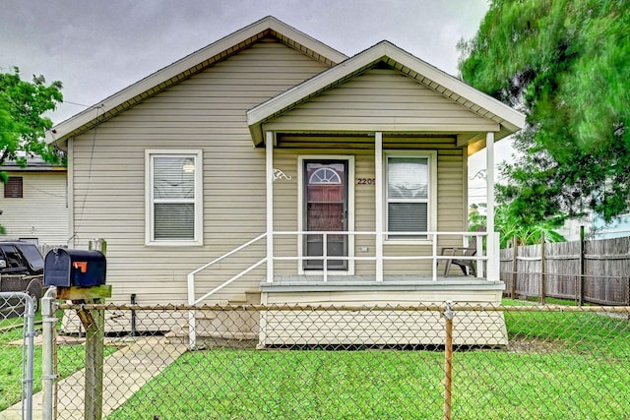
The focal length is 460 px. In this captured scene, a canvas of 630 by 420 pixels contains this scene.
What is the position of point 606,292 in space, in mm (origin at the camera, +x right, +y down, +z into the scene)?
(6073, 1721, 9508)

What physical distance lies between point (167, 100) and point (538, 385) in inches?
271

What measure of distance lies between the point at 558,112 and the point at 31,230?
20.4m

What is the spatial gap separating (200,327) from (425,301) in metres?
3.47

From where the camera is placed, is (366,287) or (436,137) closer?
(366,287)

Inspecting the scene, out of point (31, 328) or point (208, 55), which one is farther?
point (208, 55)

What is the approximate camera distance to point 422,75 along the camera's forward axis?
644 centimetres

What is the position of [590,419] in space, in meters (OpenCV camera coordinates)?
(2.23, 1.70, 3.70)

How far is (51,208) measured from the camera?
1955 cm

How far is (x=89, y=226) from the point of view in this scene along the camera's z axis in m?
7.75

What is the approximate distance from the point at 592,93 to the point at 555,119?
207 cm

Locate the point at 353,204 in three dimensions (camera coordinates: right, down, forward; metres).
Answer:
(0.67, -0.10, 7.84)

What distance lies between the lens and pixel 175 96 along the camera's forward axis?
792 centimetres

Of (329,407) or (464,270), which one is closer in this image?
(329,407)

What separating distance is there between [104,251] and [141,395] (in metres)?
1.79

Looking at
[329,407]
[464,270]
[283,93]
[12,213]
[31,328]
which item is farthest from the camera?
[12,213]

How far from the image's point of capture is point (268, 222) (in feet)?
21.7

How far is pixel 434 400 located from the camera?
4180mm

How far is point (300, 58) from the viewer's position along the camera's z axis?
8156mm

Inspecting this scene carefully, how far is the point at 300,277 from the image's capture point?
734 centimetres

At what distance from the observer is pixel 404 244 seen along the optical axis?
7777 millimetres

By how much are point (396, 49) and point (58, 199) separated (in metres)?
17.9

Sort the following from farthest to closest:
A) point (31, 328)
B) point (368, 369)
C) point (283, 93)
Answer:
point (283, 93)
point (368, 369)
point (31, 328)
